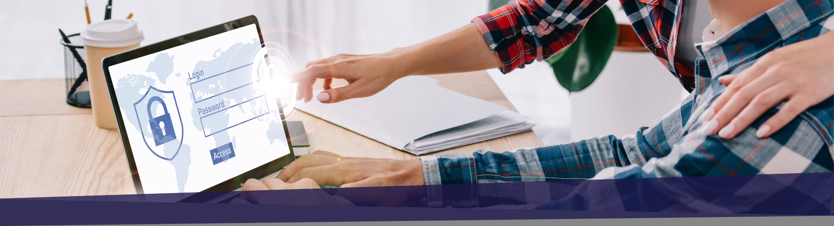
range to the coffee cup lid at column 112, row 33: 108.7 centimeters.
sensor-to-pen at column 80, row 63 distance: 119.4 centimeters.
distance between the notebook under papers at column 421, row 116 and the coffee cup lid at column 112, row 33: 46.2 centimeters.
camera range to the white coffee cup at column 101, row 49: 109.2 centimeters.
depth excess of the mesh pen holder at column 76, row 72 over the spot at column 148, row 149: 29.5 centimeters.
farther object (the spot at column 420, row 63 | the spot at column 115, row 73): The spot at column 420, row 63.
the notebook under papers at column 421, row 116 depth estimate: 118.2 centimeters.
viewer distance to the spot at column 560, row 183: 103.1 centimeters.
